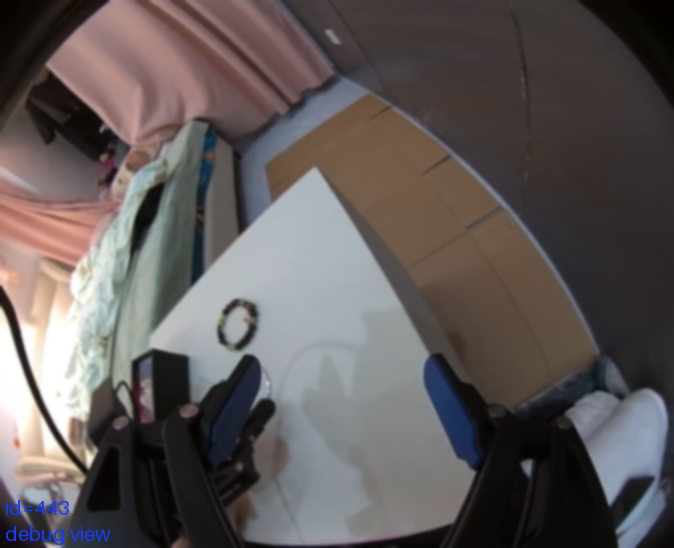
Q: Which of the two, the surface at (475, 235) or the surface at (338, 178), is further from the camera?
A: the surface at (338, 178)
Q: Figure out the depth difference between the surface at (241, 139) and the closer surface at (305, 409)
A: 119.3 centimeters
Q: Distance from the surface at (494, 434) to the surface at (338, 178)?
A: 95.9 centimeters
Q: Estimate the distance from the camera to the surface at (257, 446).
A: 21.0 centimeters
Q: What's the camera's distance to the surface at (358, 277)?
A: 20.6 centimeters
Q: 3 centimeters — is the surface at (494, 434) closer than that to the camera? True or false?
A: false
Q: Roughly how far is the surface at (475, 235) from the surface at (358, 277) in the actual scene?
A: 51.9 centimeters
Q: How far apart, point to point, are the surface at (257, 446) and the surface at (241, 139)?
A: 172.9 centimeters
